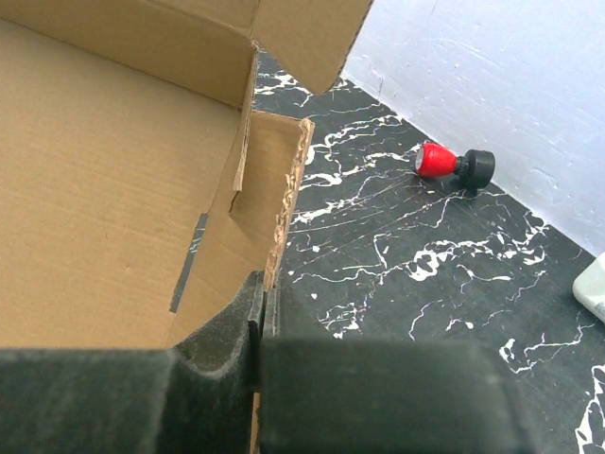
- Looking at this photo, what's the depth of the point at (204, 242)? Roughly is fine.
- 21 cm
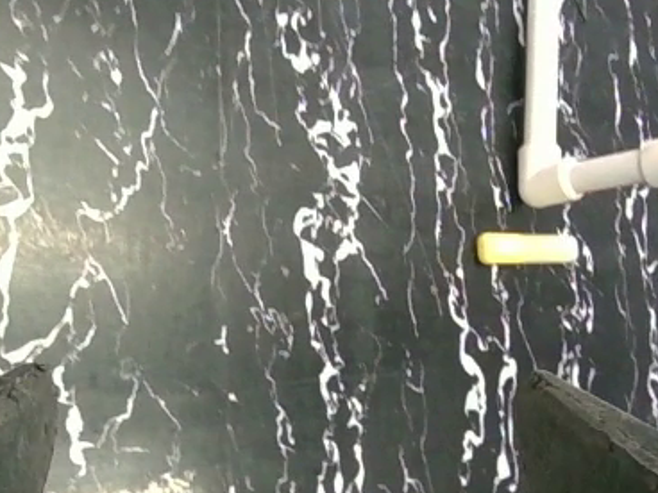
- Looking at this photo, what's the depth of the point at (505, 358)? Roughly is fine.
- 62 cm
